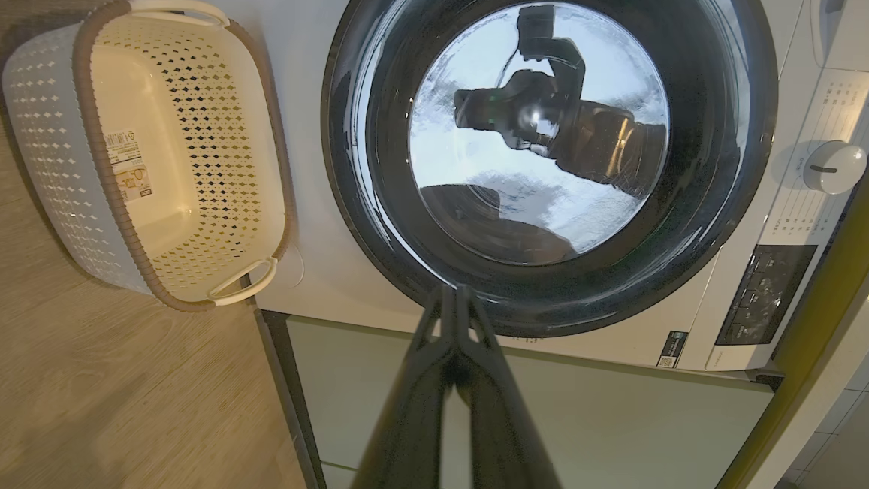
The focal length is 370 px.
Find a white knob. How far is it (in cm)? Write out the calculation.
Location: (835, 167)
Edge pixels: (827, 192), (843, 142)
Size in pixels = sqrt((843 - 827)^2 + (192 - 142)^2) = 52 px
Actual size: about 5.3 cm
Distance = focal length * actual size / size in pixels = 370 * 5.3 / 52 = 37.7 cm
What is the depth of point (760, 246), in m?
0.411
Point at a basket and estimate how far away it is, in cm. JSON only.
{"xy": [141, 94], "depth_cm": 43.7}
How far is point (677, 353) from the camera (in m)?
0.484
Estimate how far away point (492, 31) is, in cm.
40.5
